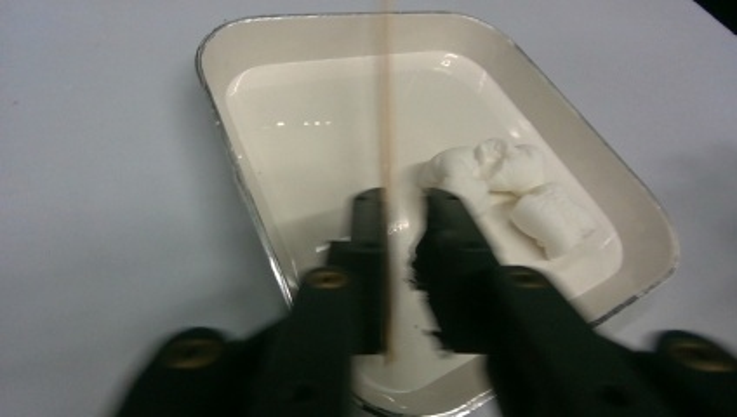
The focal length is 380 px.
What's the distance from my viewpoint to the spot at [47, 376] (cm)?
8.8 centimetres
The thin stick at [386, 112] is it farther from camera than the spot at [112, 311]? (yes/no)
yes
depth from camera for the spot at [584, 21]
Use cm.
27.5 centimetres
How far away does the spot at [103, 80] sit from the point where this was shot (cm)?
13.7 centimetres
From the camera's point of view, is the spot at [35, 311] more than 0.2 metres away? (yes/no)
no
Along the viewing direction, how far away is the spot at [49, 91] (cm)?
12.9 centimetres
